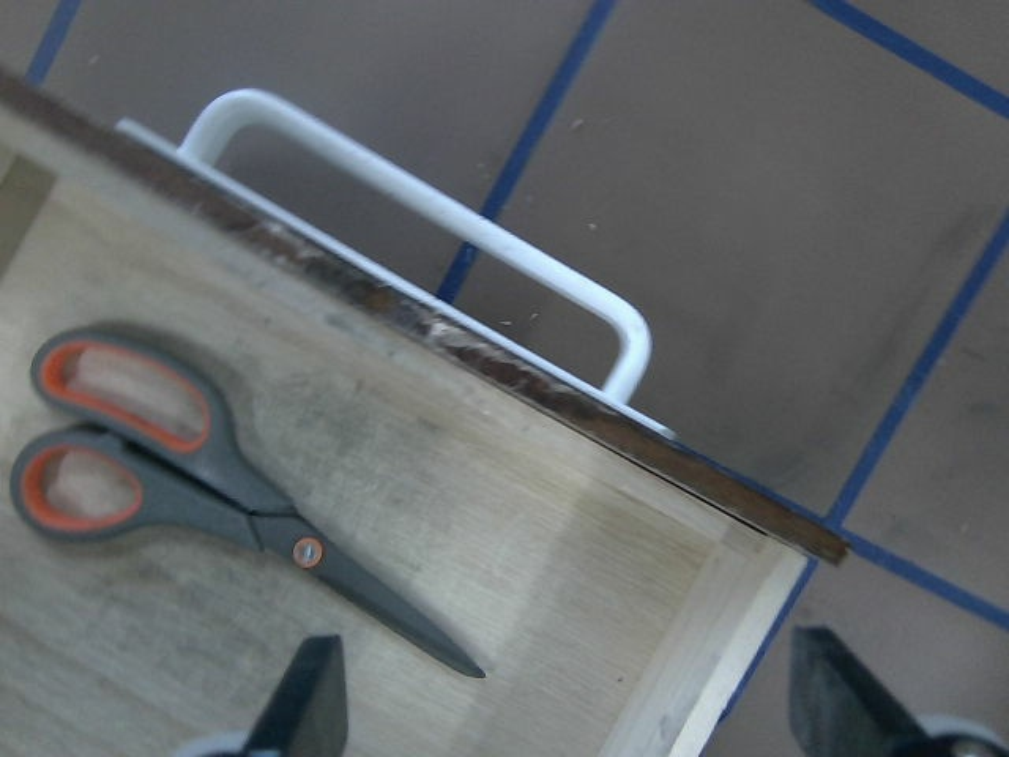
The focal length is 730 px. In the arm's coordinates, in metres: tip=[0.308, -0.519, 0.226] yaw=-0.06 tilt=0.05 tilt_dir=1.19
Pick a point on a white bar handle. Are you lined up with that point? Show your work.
White bar handle: at (240, 109)
Spot straight below the gripper: (538, 514)
Gap right in the image ≈ -0.094 m
Gap up in the image ≈ 0.142 m
Image right, in the arm's axes = (cos(yaw), sin(yaw)) = (cos(-0.06), sin(-0.06)) = (0.998, -0.060)
Image up, in the arm's axes = (-sin(yaw), cos(yaw)) = (0.060, 0.998)
Move = gap right × image right + gap up × image up = -0.094 × (0.998, -0.060) + 0.142 × (0.060, 0.998) = (-0.085, 0.147) m
New position = tip + move = (0.308, -0.519) + (-0.085, 0.147) = (0.223, -0.372) m
Length of the move = √((-0.085)² + 0.147²) = 0.170 m
Lined up (within 0.02 m)? 0.170 ≥ 0.02, so no
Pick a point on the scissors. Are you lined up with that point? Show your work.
Scissors: at (160, 461)
Spot straight below the gripper: (538, 514)
Gap right in the image ≈ -0.138 m
Gap up in the image ≈ 0.025 m
Image right, in the arm's axes = (cos(yaw), sin(yaw)) = (cos(-0.06), sin(-0.06)) = (0.998, -0.060)
Image up, in the arm's axes = (-sin(yaw), cos(yaw)) = (0.060, 0.998)
Move = gap right × image right + gap up × image up = -0.138 × (0.998, -0.060) + 0.025 × (0.060, 0.998) = (-0.136, 0.033) m
New position = tip + move = (0.308, -0.519) + (-0.136, 0.033) = (0.172, -0.486) m
Length of the move = √((-0.136)² + 0.033²) = 0.140 m
Lined up (within 0.02 m)? 0.140 ≥ 0.02, so no
